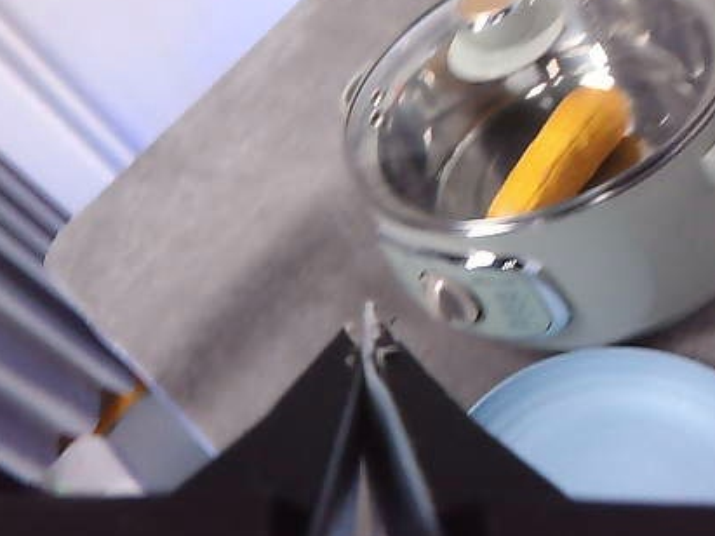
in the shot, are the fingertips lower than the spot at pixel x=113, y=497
no
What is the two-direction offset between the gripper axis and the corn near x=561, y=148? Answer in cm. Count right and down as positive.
12.2, 7.7
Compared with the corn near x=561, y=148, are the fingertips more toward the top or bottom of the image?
bottom
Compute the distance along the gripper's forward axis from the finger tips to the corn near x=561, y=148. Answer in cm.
34.8
